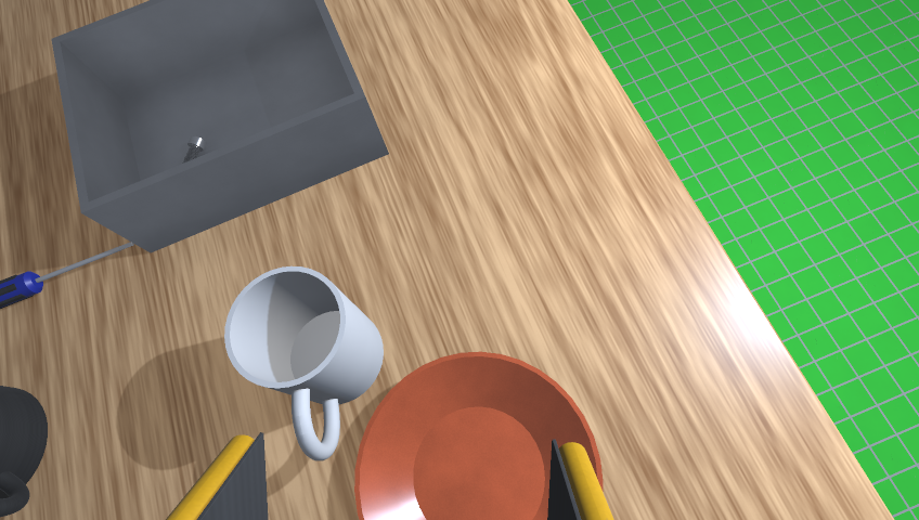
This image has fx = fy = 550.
Looking at the gripper, is the surface at (526, 129) off to its left or its right?
[A] left [B] right
Answer: [B]
Looking at the gripper, is the surface at (113, 347) off to its left or its right?
[A] right [B] left
Answer: [B]
Looking at the gripper, is the bolt off to its left or its right?
[A] left [B] right
Answer: [A]
Looking at the gripper, is the screwdriver off to its left or its right?
[A] left [B] right
Answer: [A]
Looking at the gripper, is the mug near (297, 340) off to its left or its right?
[A] right [B] left
Answer: [B]
Looking at the gripper, is the plate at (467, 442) off to its left or its right?
[A] left [B] right
Answer: [B]
Sideways distance, fingertips to the surface at (354, 281)?
[A] 6.8 cm to the left [B] 6.8 cm to the right
Answer: [A]
